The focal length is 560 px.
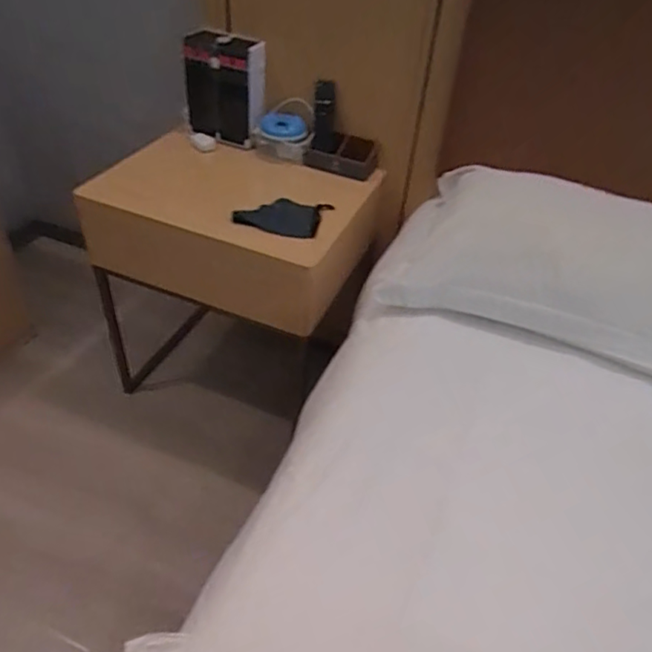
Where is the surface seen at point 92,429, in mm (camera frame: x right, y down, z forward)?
(-618, 274, 1480)

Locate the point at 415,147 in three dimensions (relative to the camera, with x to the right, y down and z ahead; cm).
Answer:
(21.6, -43.1, 134.7)

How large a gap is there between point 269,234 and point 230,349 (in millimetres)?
633

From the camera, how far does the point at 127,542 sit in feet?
4.29

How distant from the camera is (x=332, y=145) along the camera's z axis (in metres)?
1.33

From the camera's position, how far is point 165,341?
5.360ft

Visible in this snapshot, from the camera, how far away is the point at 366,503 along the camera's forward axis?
27.44 inches

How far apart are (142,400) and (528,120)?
125.5cm

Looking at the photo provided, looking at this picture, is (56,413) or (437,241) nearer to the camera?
(437,241)

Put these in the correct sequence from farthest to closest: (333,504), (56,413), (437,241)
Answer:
(56,413)
(437,241)
(333,504)

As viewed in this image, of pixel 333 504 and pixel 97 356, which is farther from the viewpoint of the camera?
pixel 97 356

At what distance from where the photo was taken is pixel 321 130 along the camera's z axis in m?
1.33

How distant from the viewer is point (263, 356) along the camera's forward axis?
1626 mm

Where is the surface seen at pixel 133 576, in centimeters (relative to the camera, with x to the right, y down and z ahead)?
(-43.3, 56.3, 125.6)

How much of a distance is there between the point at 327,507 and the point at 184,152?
87.4cm

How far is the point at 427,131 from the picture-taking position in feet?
4.38

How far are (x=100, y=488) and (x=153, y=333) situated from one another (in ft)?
1.49

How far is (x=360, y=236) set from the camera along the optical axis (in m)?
1.29

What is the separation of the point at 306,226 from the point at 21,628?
1027 mm

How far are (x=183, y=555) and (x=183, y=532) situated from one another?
55mm

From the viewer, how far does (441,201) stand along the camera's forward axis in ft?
4.13

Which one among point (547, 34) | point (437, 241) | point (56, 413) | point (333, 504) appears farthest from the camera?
point (56, 413)

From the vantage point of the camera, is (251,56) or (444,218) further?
(251,56)
